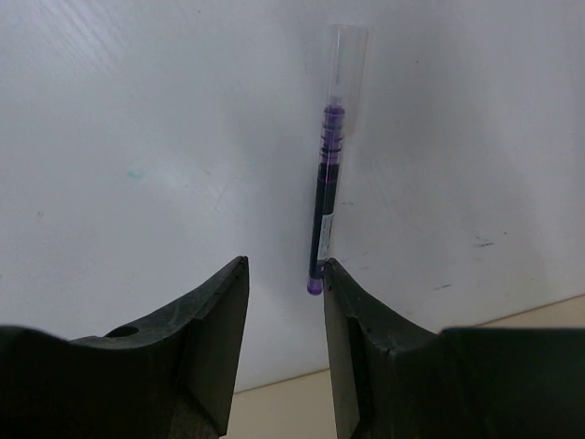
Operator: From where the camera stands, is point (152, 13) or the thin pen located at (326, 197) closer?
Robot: point (152, 13)
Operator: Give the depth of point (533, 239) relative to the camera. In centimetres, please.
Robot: 19.9
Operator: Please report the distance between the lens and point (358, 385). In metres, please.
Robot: 0.062
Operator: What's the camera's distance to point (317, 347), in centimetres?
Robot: 25.8
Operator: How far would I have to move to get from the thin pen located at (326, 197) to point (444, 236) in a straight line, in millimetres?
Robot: 73
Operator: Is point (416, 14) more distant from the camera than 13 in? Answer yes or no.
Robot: No.
